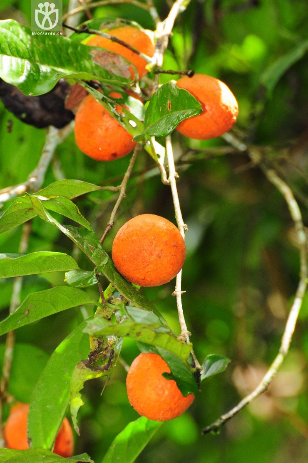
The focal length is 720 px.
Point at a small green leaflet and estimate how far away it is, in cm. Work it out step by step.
Location: (55, 388)
Edge pixels: (34, 446), (82, 321)
Size in pixels = sqrt((82 - 34)^2 + (446 - 321)^2) = 134 px
Physical size: about 10.1 cm
Distance = focal length * physical size / size in pixels = 720 * 10.1 / 134 = 54.3 cm
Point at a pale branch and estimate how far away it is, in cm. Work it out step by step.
Location: (121, 192)
Edge pixels: (101, 243), (140, 144)
Size in pixels = sqrt((140 - 101)^2 + (243 - 144)^2) = 106 px
Physical size: about 7.3 cm
Distance = focal length * physical size / size in pixels = 720 * 7.3 / 106 = 49.6 cm
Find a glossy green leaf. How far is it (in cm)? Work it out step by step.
Location: (98, 259)
Edge pixels: (33, 196), (167, 325)
Size in pixels = sqrt((167 - 33)^2 + (325 - 196)^2) = 186 px
Physical size: about 11.6 cm
Distance = focal length * physical size / size in pixels = 720 * 11.6 / 186 = 44.9 cm
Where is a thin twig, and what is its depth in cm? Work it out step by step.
Location: (182, 231)
Edge pixels: (169, 135), (197, 366)
Size in pixels = sqrt((197 - 169)^2 + (366 - 135)^2) = 233 px
Physical size: about 15.6 cm
Distance = focal length * physical size / size in pixels = 720 * 15.6 / 233 = 48.2 cm
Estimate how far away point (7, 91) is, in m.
0.615
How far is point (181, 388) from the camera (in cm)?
44.5
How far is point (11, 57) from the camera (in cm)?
47.9
